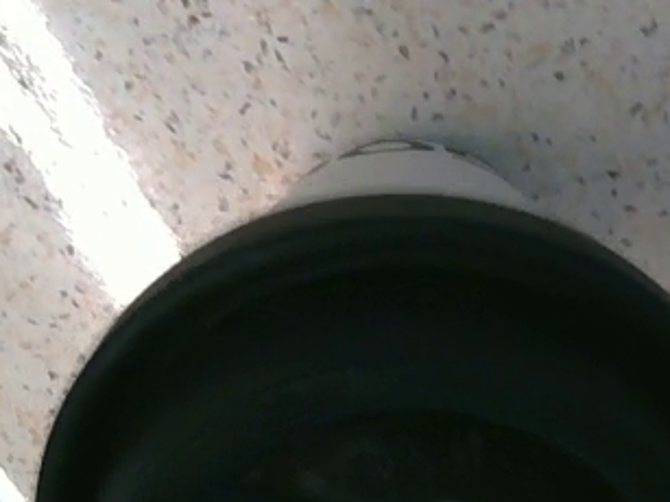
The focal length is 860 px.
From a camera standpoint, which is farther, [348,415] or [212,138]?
[212,138]

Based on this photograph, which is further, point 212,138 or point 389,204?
point 212,138

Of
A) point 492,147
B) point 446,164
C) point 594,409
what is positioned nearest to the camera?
point 594,409

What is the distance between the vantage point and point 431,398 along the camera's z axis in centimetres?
7.7

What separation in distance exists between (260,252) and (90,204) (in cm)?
13.1

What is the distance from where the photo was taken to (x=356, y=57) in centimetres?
19.0

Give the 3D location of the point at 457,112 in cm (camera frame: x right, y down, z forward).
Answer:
(2.8, -3.1, 19.2)

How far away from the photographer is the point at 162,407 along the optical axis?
85mm

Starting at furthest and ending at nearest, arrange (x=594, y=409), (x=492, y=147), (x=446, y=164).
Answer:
(x=492, y=147)
(x=446, y=164)
(x=594, y=409)

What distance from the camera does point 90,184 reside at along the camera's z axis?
20.4 cm

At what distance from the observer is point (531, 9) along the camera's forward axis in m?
0.18

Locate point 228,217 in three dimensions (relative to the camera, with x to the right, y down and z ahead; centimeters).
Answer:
(-2.5, -0.8, 20.4)

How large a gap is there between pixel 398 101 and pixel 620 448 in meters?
0.13

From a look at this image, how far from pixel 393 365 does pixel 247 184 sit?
0.424ft

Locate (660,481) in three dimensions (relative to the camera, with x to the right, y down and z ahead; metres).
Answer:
(0.031, 0.022, 0.079)

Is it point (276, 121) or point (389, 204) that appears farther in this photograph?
point (276, 121)

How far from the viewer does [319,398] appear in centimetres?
7.8

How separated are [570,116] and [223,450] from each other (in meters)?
0.14

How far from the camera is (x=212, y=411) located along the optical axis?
0.263ft

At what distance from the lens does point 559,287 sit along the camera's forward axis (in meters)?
0.09

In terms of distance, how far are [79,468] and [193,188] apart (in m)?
0.12

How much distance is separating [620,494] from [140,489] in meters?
0.05

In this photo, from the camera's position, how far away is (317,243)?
0.276ft
